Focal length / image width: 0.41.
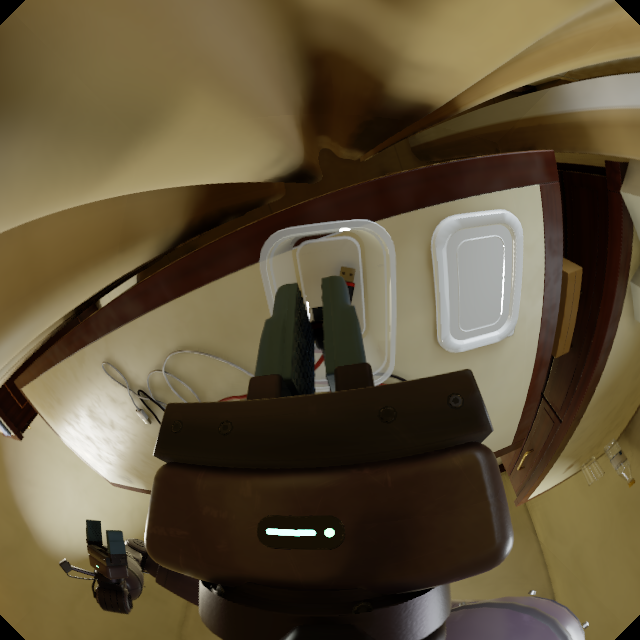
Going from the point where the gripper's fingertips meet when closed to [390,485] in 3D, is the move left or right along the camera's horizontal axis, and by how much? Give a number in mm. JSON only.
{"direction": "right", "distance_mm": 16}

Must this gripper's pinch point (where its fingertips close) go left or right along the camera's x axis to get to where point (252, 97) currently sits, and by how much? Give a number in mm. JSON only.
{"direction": "left", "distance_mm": 22}

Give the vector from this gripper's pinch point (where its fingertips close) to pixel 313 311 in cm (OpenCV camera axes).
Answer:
(-0.2, 0.1, 0.5)

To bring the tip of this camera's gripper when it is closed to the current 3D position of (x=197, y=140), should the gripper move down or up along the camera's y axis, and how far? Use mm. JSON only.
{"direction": "up", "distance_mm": 41}

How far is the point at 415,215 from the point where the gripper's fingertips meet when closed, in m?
0.126

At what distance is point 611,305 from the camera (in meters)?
0.217

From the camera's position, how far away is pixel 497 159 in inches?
6.23

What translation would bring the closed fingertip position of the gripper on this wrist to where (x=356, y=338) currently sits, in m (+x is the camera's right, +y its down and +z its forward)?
(0.013, 0.012, -0.044)

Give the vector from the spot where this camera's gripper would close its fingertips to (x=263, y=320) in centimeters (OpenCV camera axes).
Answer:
(-5.2, 0.6, 11.1)

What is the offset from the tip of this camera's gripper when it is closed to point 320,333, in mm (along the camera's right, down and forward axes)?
(1, 12, 6)

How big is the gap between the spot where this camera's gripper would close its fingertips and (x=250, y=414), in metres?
0.074

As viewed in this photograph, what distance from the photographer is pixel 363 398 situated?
6.4 centimetres

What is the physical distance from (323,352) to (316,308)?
0.98 inches

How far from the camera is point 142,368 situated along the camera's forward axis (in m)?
0.283

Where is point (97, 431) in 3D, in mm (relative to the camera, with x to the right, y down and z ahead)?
(-492, 246, 394)

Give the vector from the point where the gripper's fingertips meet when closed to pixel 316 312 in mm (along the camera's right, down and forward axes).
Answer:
(-1, 1, 5)

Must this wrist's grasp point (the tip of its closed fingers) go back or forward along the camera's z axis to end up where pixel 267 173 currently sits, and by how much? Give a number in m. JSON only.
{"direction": "forward", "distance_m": 0.025}

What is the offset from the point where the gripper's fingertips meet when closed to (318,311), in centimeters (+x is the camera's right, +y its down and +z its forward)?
(0.0, 0.1, 0.5)
